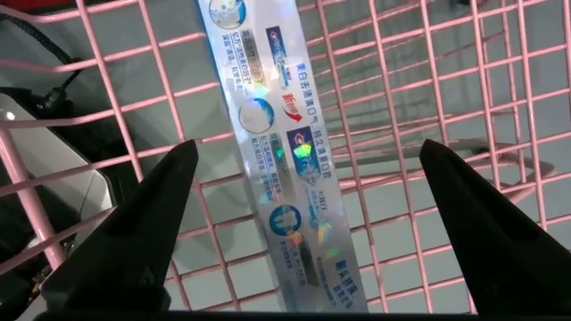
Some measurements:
Operator: Tell me the distance from the camera to the toothpaste box @ (284, 165).
Robot: 10.7 centimeters
Operator: Quick one: depth of the spot at (219, 212)?
Robot: 80.3 centimeters
Operator: Find the distance between the spot at (173, 63) and the camera.
Robot: 73.1 centimeters
Operator: Compared with the spot at (442, 67), is the spot at (451, 292) closer to the camera? Return a boolean.
Robot: False
Operator: Is the spot at (103, 199) more than 28 centimeters from where the picture was taken? Return a boolean.
Robot: True
